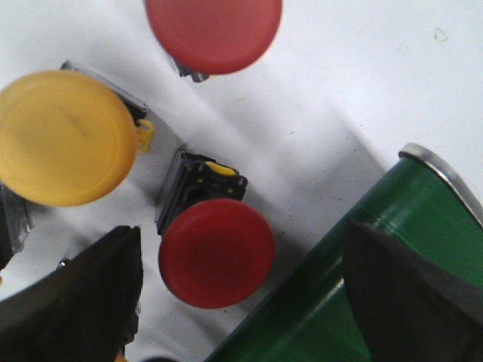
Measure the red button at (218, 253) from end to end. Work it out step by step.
Actual size ≈ 3.7 cm
Edge pixels: (159, 253), (273, 253)
Size in the image = 273 - 159 = 114 px
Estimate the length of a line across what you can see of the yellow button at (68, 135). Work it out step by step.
Actual size ≈ 3.7 cm
Edge pixels: (68, 71), (68, 205)
Size in the image = 205 - 71 = 134 px
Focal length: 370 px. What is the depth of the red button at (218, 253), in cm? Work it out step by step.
Distance = focal length * actual size / size in the image = 370 * 3.7 / 114 = 12.0 cm
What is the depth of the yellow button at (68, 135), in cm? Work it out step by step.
Distance = focal length * actual size / size in the image = 370 * 3.7 / 134 = 10.2 cm
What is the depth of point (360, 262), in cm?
10.7
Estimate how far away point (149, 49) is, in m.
0.169
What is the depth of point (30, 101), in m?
0.096
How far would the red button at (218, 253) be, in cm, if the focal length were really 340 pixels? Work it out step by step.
Distance = focal length * actual size / size in the image = 340 * 3.7 / 114 = 11.0 cm
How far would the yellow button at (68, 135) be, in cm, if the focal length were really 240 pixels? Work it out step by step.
Distance = focal length * actual size / size in the image = 240 * 3.7 / 134 = 6.6 cm
